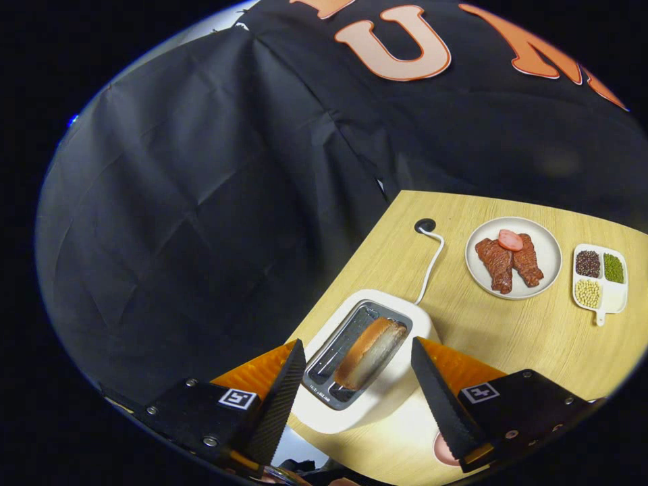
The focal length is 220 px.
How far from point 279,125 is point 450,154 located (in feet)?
2.09

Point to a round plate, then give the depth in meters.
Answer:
(545, 243), 0.270 meters

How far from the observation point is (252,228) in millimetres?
789

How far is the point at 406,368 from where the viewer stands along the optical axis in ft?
0.58

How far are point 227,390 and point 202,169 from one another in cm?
77.6

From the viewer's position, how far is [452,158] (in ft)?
1.95

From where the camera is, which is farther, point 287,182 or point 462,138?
point 287,182

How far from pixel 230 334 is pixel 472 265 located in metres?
0.87

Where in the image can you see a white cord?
(433, 260)

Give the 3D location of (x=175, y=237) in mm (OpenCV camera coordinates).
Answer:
(-502, -25, 625)

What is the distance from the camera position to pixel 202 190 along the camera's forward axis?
0.66 metres

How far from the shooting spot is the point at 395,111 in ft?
1.96

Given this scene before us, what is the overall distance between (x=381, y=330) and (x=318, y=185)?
2.648 feet

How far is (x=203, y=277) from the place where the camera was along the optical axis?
70.0 centimetres

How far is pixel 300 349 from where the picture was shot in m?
0.13

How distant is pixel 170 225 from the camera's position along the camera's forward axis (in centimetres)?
60.7

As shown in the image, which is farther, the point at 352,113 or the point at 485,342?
the point at 352,113

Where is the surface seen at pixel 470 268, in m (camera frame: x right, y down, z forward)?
(0.275, 0.054, 0.352)

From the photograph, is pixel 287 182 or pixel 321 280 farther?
pixel 321 280

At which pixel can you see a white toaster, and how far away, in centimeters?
[383,395], 16.6 centimeters
